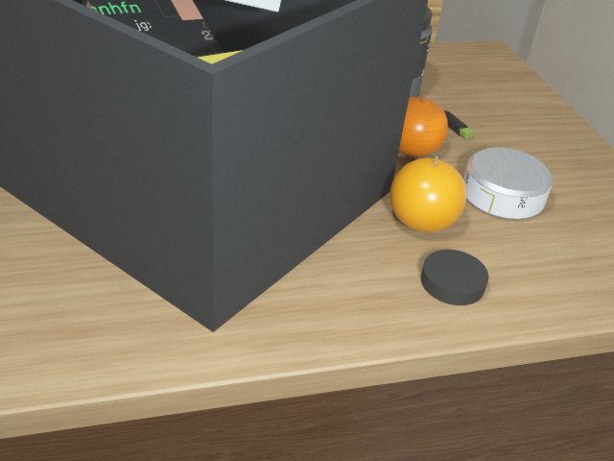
Distance from the plug at (458, 126) to the can at (507, 183)? Measure in centimetres. Leave out the unit.
14.9
Please tell me the depth of the cap at (454, 277) as seen from the camera. Measure in centimetres. Leave out the unit.
59.9
what is distance of the spot at (500, 159) to the camera
Measure in centimetres. Leave out the unit.
71.3
